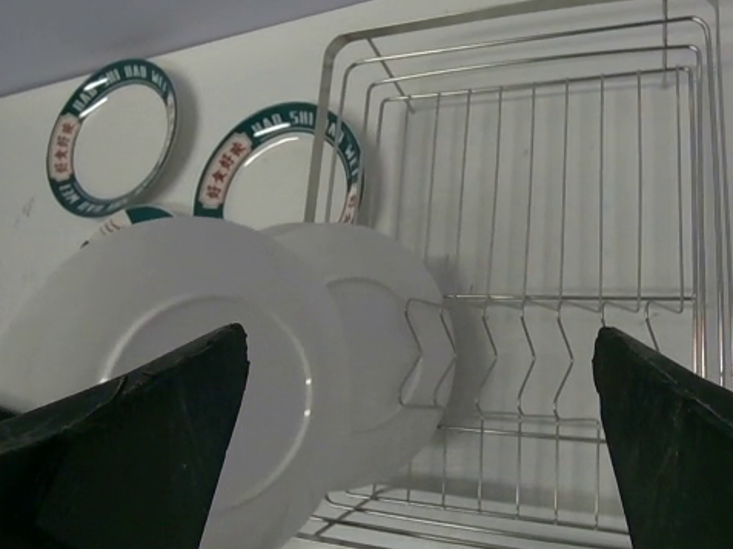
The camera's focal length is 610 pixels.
- If every pixel's x were replaced by width minus x, which side would the rack seen at (544, 133) land on, left or right?
- left
- Which half of the picture (right or left) would you mask so that the part of the plate seen at (155, 283) stays visible?
- right
